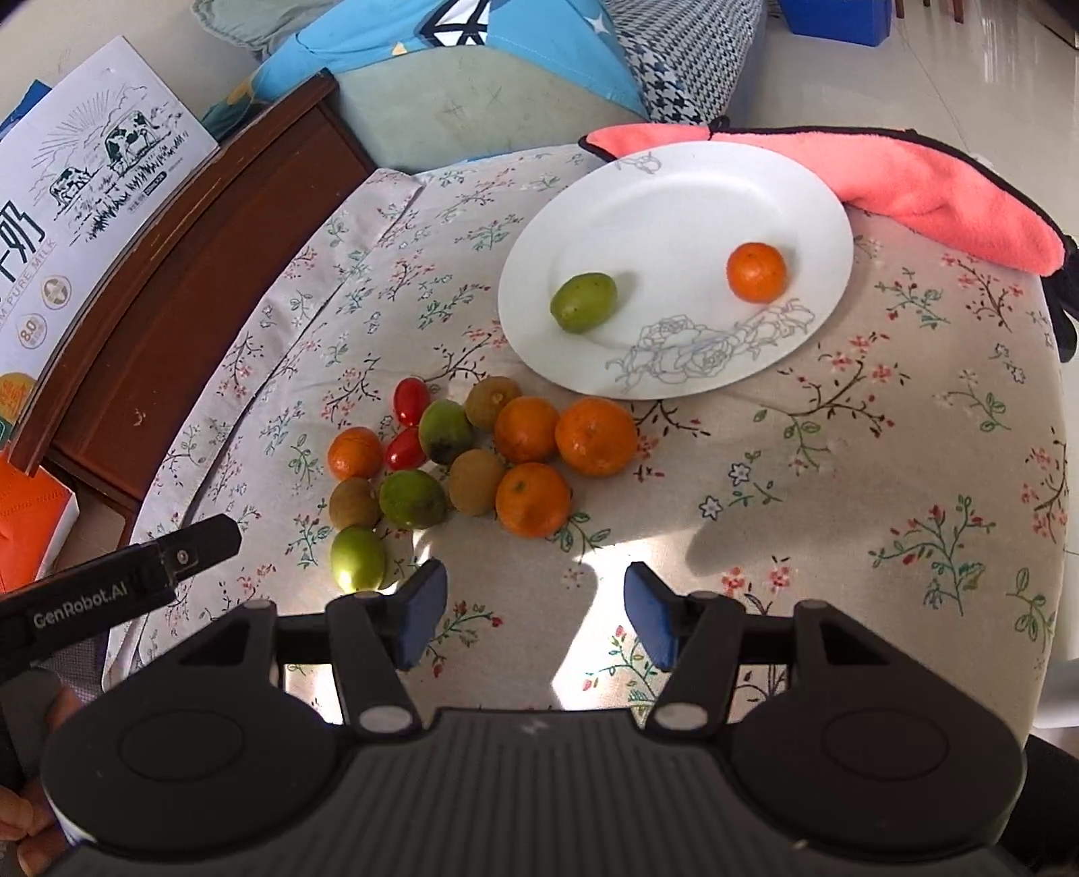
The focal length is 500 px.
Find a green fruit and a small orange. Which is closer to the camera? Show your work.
Green fruit: at (586, 299), depth ≈ 23.9 cm
Small orange: at (533, 494), depth ≈ 19.9 cm
Comparison: 19.9 < 23.9
Answer: small orange
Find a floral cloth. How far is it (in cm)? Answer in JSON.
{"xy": [885, 473], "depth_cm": 16.3}
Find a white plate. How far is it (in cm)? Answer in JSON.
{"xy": [657, 220], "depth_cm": 27.4}
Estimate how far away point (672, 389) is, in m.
0.208
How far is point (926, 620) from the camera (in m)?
0.132
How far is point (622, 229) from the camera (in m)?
0.284
